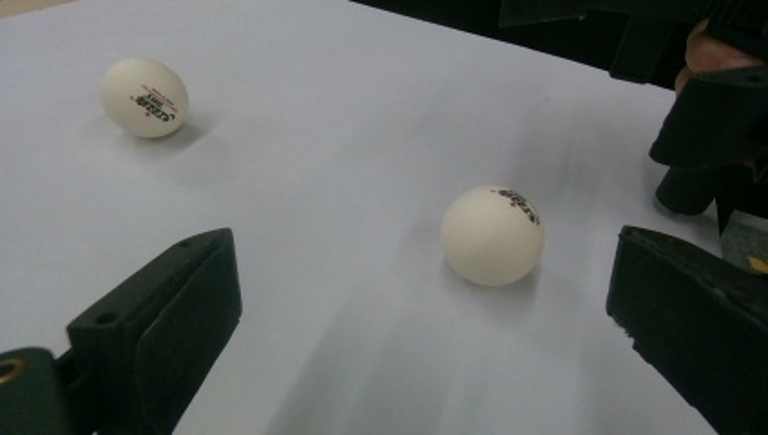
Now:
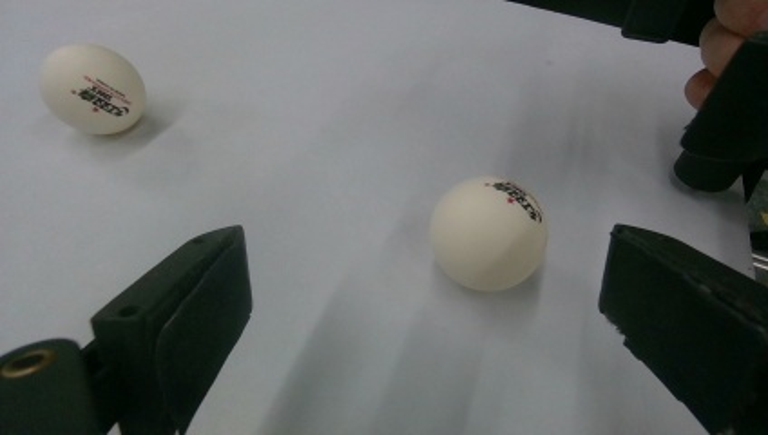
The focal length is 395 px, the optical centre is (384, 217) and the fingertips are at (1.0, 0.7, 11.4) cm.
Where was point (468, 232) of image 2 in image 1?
[476, 230]
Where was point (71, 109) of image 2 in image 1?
[126, 113]
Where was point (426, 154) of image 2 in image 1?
[436, 170]
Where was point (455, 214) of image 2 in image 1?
[463, 216]
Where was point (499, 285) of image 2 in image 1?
[500, 280]
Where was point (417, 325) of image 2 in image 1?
[426, 315]
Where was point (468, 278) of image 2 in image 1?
[473, 273]
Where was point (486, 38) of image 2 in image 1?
[492, 75]
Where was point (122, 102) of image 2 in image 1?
[170, 109]
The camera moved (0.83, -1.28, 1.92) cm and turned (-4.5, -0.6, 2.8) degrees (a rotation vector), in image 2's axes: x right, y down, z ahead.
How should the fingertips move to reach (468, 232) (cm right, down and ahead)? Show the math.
In image 1: (476, 230)
Lens distortion: small
Corrected for the turn = (476, 230) rotated by (4.5, 0.6, -2.8) degrees = (480, 194)
Disparity in y = 194 - 232 = -38 px
Pixels from centre = 194 - 217 = -23 px
Depth = (focal length * move down - pixels from centre * move ahead) / disparity = (395 * (-1.28) - (-23) * 1.92) / (-38) = (-505.6 - (-44.16)) / (-38) = -461.44 / (-38) = 12.1 cm
Right of the camera = (x - centre x) * depth / focal length = (468 - 384) * 12.1 / 395 = 2.6 cm
Down from the camera = (y - centre y) * depth / focal length = (232 - 217) * 12.1 / 395 = 0.5 cm
Offset = (right, down, depth) - fingertips = (2.6, 0.5, 12.1) - (1.0, 0.7, 11.4) = (1.6, -0.2, 0.7) cm
Would closing now pinch that exact spot? maybe
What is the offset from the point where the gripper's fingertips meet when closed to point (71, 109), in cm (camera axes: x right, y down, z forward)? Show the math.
In image 1: (126, 113)
Lens distortion: small
Corrected for the turn = (126, 113) rotated by (4.5, 0.6, -2.8) degrees = (120, 93)
Disparity in x = 120 - 71 = 49 px
Pixels from centre = 120 - 384 = -264 px
Depth = (focal length * move right - pixels from centre * move ahead) / disparity = (395 * 0.83 - (-264) * 1.92) / 49 = (327.85 - (-506.88)) / 49 = 834.73 / 49 = 17.0 cm
Right of the camera: about -13.7 cm
Down from the camera: about -4.7 cm
Offset = (right, down, depth) - fingertips = (-13.7, -4.7, 17.0) - (1.0, 0.7, 11.4) = (-14.7, -5.4, 5.6) cm
Would closing now pinch that exact spot? no
